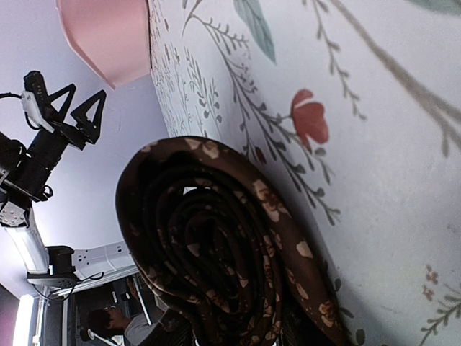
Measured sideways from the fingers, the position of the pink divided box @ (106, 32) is 14 centimetres left.
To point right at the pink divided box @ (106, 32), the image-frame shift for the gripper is up.
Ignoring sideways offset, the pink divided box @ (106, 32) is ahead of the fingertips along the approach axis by 19 centimetres.
